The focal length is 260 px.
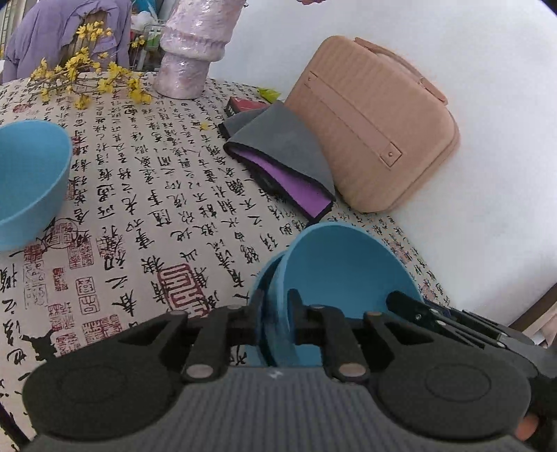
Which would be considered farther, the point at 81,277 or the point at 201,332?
the point at 81,277

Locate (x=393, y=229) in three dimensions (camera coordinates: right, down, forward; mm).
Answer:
(225, -3, 475)

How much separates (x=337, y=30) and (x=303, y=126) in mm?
375

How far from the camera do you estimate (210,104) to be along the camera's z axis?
473mm

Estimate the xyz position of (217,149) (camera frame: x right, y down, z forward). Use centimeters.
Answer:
(-9.4, -12.6, 37.9)

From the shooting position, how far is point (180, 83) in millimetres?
420

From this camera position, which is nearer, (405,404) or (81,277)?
(405,404)

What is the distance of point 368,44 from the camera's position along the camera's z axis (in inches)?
14.15

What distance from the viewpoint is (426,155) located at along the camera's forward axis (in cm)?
32.5

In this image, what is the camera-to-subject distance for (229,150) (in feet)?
1.211

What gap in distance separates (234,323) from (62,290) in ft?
0.583

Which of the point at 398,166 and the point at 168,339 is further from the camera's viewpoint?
the point at 398,166

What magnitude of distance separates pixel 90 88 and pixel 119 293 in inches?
17.02

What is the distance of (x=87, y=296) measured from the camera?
0.554 feet

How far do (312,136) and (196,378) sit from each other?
0.406 m

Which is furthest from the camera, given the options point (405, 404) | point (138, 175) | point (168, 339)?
point (138, 175)

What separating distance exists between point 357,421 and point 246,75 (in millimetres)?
1003

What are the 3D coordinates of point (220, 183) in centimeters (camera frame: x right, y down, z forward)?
(-7.7, -6.4, 33.7)

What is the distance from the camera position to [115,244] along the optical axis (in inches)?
8.35

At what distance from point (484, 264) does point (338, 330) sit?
0.458 metres

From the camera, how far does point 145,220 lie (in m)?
0.244

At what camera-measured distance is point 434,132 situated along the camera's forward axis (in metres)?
0.292

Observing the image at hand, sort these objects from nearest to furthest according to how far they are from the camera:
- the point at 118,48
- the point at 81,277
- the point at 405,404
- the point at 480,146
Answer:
the point at 405,404 → the point at 81,277 → the point at 480,146 → the point at 118,48
